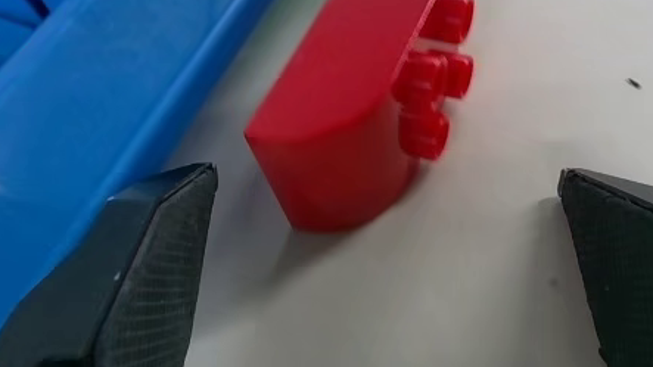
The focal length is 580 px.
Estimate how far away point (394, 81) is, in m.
0.092
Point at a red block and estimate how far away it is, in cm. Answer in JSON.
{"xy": [357, 80], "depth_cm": 9.2}
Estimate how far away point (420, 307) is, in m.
0.099
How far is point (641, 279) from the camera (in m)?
0.076
